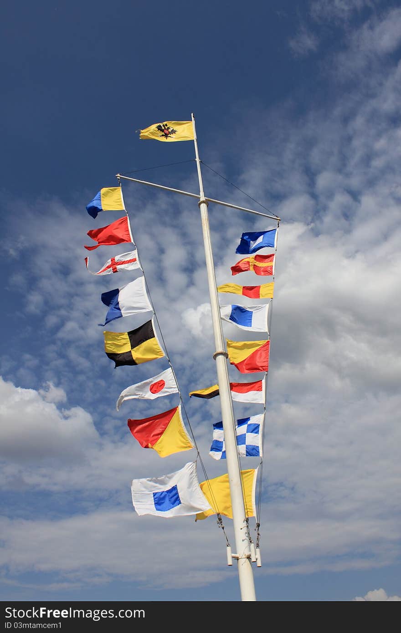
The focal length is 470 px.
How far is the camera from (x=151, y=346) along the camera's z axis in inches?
603

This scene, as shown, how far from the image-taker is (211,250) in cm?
1592

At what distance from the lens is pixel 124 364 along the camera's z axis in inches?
611

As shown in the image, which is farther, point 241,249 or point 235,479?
point 241,249

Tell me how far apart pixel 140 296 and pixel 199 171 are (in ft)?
17.4

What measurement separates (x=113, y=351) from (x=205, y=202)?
6184 mm

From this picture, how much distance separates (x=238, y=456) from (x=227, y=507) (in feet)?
6.34

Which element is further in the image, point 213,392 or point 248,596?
point 213,392

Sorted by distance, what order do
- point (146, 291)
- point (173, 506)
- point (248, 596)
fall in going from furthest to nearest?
point (146, 291) > point (173, 506) > point (248, 596)

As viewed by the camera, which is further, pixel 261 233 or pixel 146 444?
pixel 261 233

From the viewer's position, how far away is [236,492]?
1191 cm

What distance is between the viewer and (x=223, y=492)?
13508mm

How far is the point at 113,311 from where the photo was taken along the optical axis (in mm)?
16375

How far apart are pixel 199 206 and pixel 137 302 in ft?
13.5

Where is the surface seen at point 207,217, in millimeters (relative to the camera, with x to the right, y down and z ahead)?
(232, -3473, 16625)

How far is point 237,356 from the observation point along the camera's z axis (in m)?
15.5

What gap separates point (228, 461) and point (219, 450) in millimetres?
2398

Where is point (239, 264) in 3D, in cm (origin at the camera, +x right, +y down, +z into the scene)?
(150, -197, 1806)

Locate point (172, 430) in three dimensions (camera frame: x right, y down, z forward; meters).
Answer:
(-0.83, 3.44, 14.35)

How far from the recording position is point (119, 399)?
14.7 meters

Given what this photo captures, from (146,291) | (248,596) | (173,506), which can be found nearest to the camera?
(248,596)

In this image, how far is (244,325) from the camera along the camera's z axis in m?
15.8

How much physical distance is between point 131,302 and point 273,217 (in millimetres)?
6405
